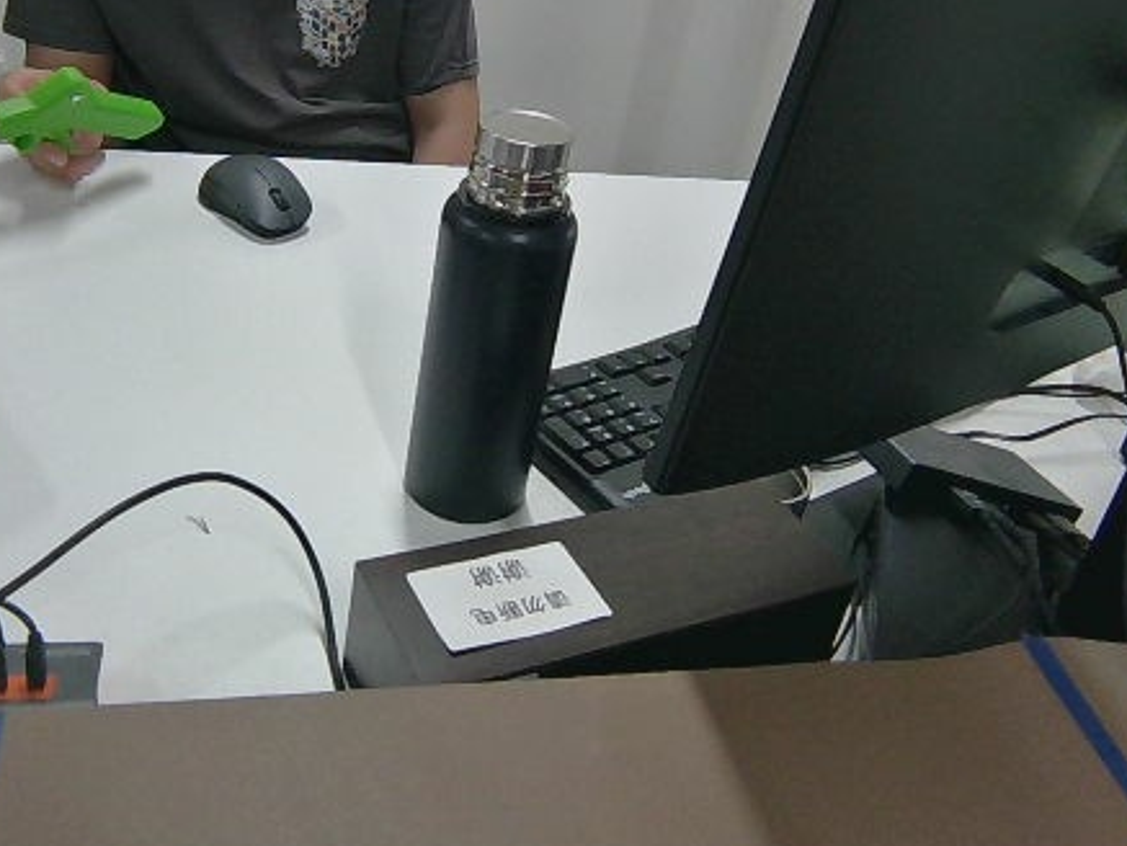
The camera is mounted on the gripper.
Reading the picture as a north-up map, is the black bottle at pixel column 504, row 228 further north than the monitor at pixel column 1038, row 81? No
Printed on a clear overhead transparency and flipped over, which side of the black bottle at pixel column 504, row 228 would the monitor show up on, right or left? Left
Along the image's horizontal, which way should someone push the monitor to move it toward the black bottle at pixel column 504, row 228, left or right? Left
